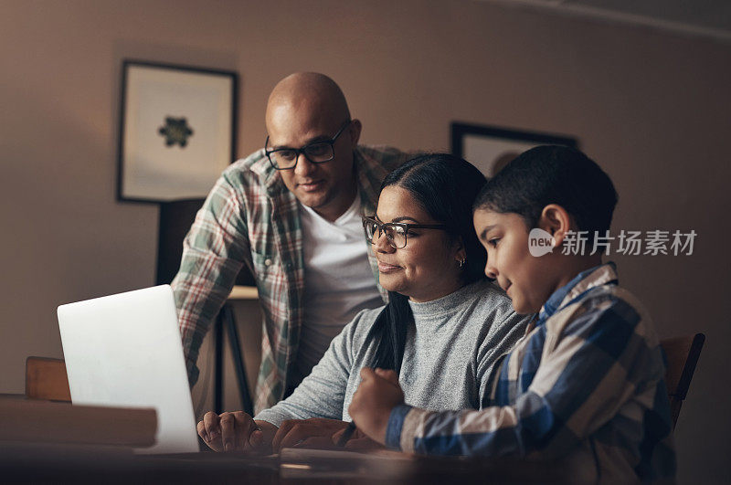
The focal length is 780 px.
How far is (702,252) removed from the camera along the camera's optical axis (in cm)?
427

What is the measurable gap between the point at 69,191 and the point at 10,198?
218mm

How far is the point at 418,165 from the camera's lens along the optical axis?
140 centimetres

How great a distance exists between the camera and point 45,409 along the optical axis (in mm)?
668

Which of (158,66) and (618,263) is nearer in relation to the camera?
(158,66)

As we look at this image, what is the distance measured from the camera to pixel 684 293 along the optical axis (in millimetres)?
4176

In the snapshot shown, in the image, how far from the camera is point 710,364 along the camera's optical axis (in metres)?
4.18

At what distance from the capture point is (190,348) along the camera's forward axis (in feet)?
5.85

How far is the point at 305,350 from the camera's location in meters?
2.04

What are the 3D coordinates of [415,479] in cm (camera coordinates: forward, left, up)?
(63, -4, -19)

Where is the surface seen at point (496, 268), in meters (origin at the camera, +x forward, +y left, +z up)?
(0.97, -0.16, -0.03)

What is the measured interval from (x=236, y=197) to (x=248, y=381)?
52.7 inches

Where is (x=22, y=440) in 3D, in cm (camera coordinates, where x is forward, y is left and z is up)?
(65, 29, -16)

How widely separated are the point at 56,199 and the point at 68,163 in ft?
0.49

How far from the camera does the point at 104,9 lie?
125 inches

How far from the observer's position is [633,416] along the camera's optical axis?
0.81m

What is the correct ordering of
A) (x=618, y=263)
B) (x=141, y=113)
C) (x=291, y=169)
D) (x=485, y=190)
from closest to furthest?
(x=485, y=190) < (x=291, y=169) < (x=141, y=113) < (x=618, y=263)

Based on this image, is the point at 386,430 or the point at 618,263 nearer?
the point at 386,430

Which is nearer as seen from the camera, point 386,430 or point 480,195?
point 386,430

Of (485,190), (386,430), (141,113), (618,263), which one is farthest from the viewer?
(618,263)

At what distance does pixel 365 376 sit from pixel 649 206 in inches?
142

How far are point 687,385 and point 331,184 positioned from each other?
975mm

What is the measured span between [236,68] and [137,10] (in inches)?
17.9
